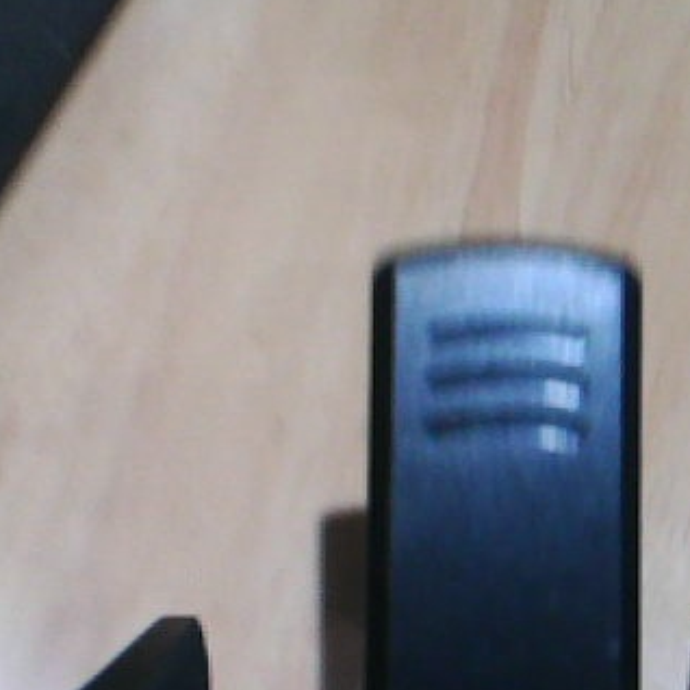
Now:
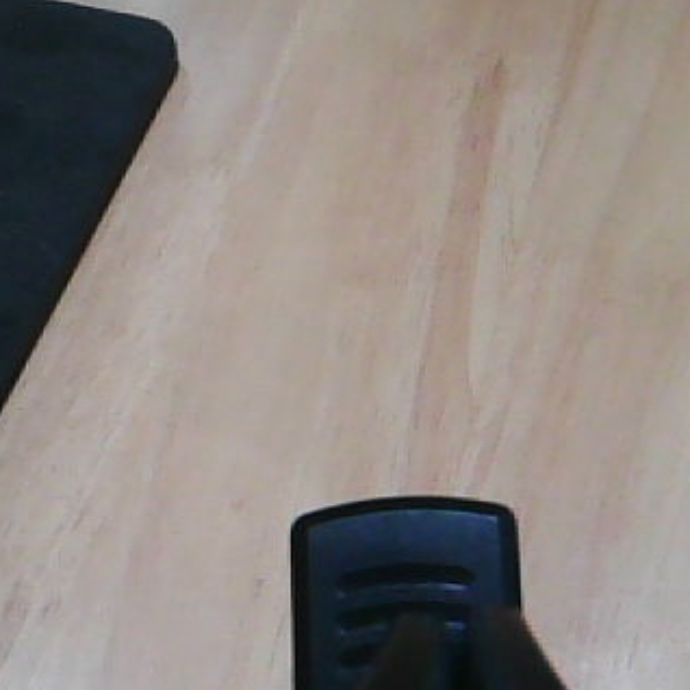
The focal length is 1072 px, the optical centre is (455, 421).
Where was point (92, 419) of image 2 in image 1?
[97, 233]
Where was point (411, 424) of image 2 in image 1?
hidden
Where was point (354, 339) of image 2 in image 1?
[394, 173]
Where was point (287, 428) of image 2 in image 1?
[316, 262]
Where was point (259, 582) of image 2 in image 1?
[281, 423]
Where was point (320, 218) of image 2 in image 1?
[360, 38]
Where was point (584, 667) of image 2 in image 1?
hidden
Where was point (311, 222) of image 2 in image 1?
[350, 42]
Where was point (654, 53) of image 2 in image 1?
out of view
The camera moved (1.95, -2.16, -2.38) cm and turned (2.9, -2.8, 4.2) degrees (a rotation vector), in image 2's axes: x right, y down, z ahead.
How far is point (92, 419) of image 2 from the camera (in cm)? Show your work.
In image 1: (97, 233)
Lens distortion: small
With the camera's turn undone = (97, 233) rotated by (-2.9, 2.8, -4.2) degrees = (146, 315)
Disparity in y = 315 - 419 = -104 px
Pixels from centre = 315 - 421 = -106 px
Depth = (focal length · move down - pixels from centre · move ahead) / disparity = (1072 · (-2.16) - (-106) · (-2.38)) / (-104) = (-2315.52 - 252.28) / (-104) = -2567.8 / (-104) = 24.7 cm
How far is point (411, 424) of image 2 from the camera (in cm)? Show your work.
In image 1: hidden, so can't triangulate
Depth ≈ 25.5 cm
